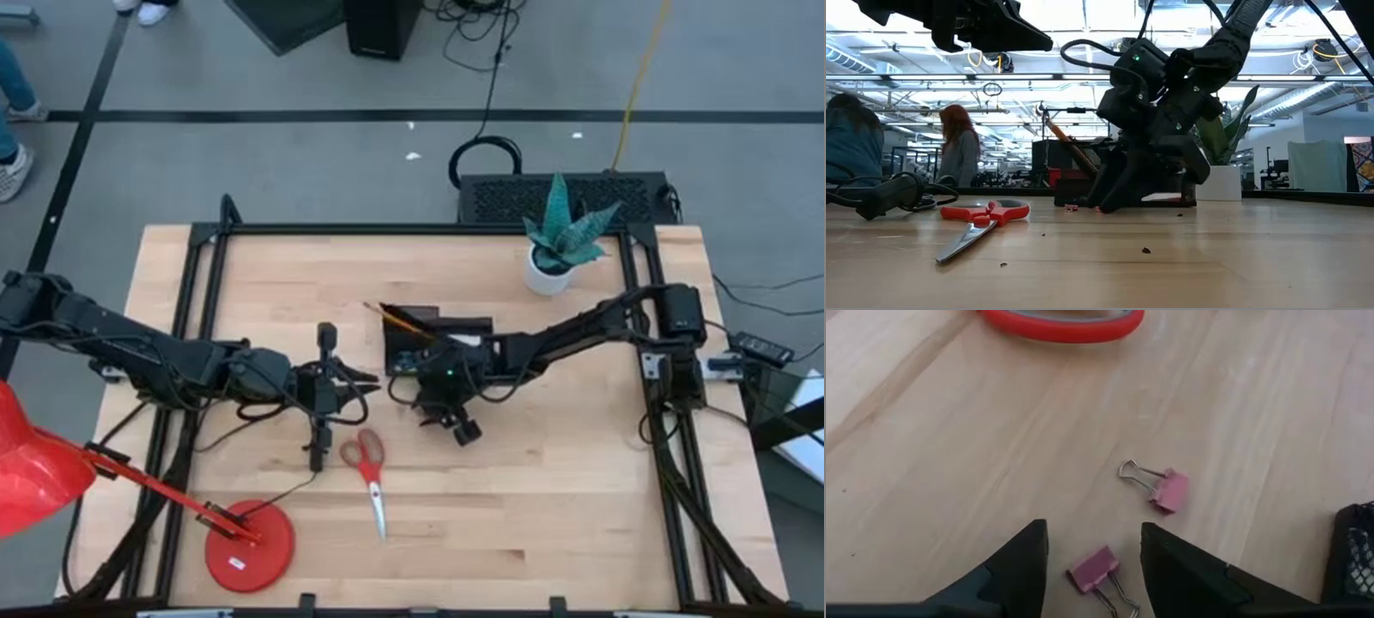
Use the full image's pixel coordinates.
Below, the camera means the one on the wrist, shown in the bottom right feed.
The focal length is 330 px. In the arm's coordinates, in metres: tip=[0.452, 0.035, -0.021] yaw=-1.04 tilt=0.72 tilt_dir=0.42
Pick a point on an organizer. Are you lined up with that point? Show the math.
Organizer: pixel (1357, 550)
Where the gripper would land, going straight down: (1091, 536)
Gap right in the picture: about 0.086 m
Gap up in the picture: about -0.005 m
Picture right, in the arm's axes = (cos(yaw), sin(yaw)) = (cos(-1.04), sin(-1.04)) = (0.506, -0.862)
Picture up, in the arm's axes = (-sin(yaw), cos(yaw)) = (0.862, 0.506)
Move = gap right * picture right + gap up * picture up = 0.086 * (0.506, -0.862) + (-0.005) * (0.862, 0.506) = (0.039, -0.077) m
Goal = tip + move = (0.452, 0.035) + (0.039, -0.077) = (0.491, -0.042) m
Length of the move = sqrt(0.039^2 + (-0.077)^2) = 0.086 m
Lined up (within 0.02 m)? 0.086 >= 0.02, so no
